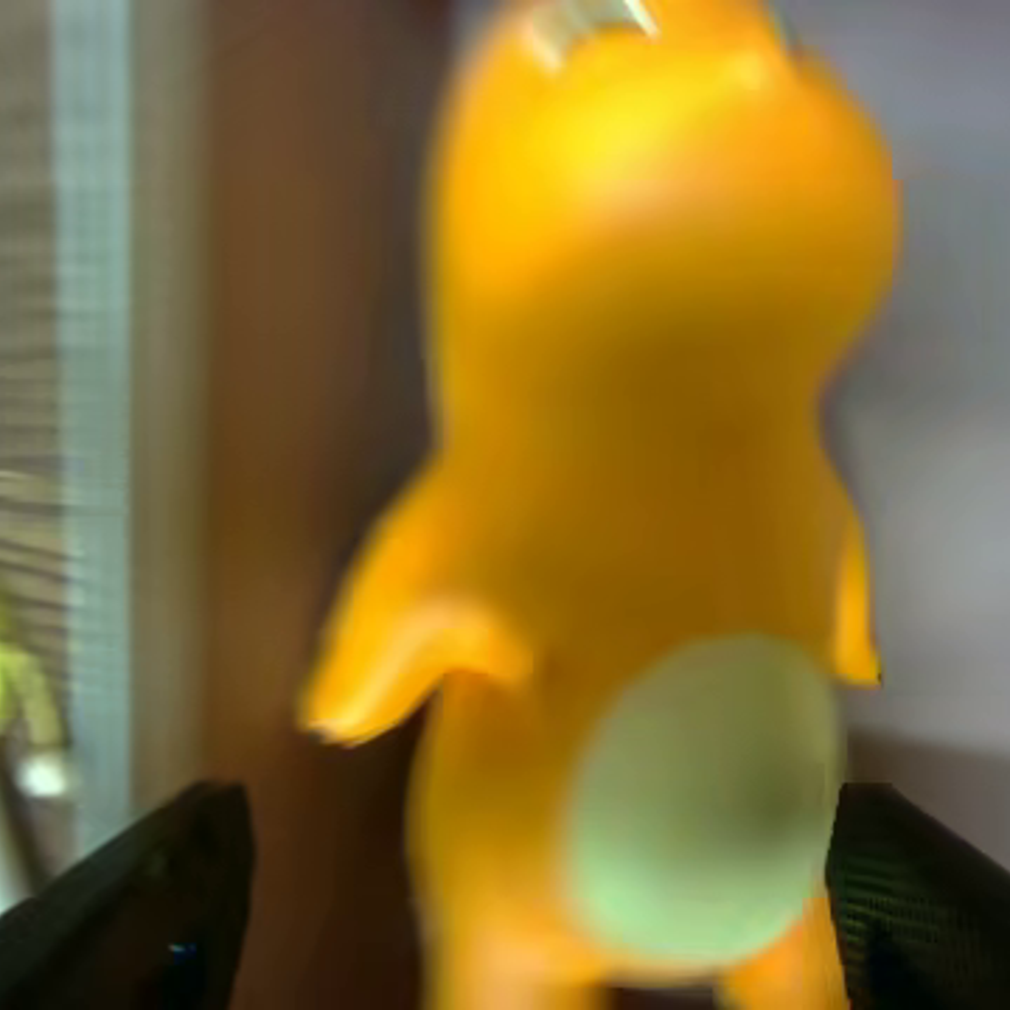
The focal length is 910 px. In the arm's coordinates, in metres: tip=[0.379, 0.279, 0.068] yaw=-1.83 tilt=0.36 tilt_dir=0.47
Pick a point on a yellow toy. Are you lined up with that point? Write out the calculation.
Yellow toy: pixel (610, 587)
Going straight down, the gripper lands at: (541, 798)
Offset right in the picture: about 0.006 m
Offset up in the picture: about 0.023 m
Picture right, in the arm's axes = (cos(yaw), sin(yaw)) = (cos(-1.83), sin(-1.83)) = (-0.256, -0.967)
Picture up, in the arm's axes = (-sin(yaw), cos(yaw)) = (0.967, -0.256)
Move = offset right * picture right + offset up * picture up = 0.006 * (-0.256, -0.967) + 0.023 * (0.967, -0.256) = (0.021, -0.012) m
Target = tip + move = (0.379, 0.279) + (0.021, -0.012) = (0.400, 0.267) m
Distance to move = sqrt(0.021^2 + (-0.012)^2) = 0.024 m
Lined up (within 0.02 m)? 0.024 >= 0.02, so no
